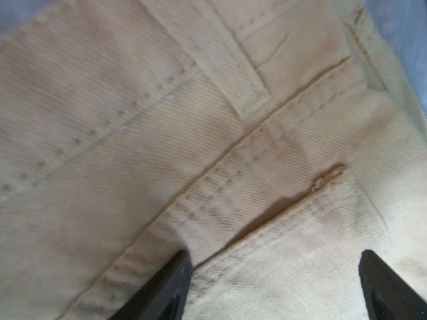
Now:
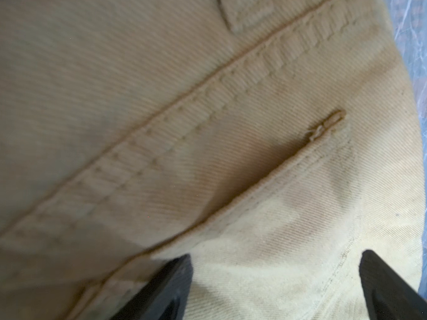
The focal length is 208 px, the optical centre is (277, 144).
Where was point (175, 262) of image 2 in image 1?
on the gripper
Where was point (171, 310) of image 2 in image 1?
on the gripper
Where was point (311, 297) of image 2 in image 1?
out of view
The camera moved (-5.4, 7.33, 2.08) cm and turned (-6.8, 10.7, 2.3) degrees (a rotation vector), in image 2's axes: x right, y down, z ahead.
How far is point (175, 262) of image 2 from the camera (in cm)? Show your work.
In image 1: it moves with the camera, so can't triangulate
Depth ≈ 8.4 cm
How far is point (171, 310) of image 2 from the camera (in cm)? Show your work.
In image 1: it moves with the camera, so can't triangulate
Depth ≈ 8.0 cm
